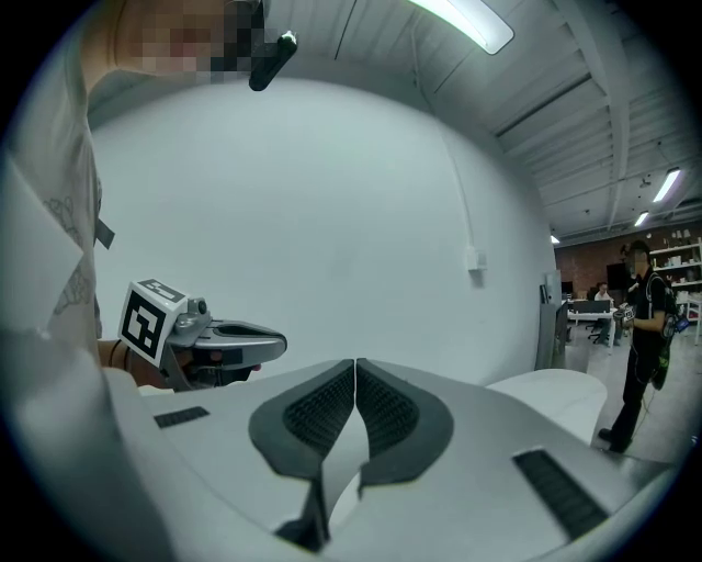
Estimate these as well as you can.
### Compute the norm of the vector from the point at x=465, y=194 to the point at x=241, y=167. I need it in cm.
90.6

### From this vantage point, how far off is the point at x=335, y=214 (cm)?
45.7

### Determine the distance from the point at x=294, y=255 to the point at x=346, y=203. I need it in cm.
21.7

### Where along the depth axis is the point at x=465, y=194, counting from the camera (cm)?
64.8

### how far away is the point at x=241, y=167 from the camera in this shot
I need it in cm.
38.4

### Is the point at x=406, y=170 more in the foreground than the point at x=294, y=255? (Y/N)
N

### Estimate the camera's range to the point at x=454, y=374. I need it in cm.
55.5

